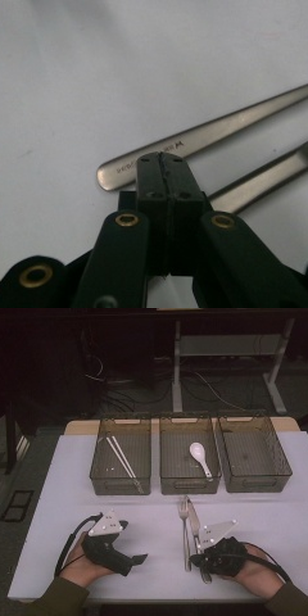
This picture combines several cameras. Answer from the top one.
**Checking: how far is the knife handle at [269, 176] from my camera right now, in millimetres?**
116 mm

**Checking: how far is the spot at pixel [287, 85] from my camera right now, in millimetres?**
134 mm

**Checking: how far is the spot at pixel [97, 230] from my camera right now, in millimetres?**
108 mm

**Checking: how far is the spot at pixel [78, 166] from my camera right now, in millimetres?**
117 mm

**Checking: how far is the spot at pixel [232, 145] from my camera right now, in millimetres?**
122 mm

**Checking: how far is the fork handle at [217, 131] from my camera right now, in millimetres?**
123 mm

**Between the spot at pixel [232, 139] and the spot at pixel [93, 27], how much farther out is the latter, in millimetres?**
24 mm

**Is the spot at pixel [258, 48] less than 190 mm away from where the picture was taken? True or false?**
true

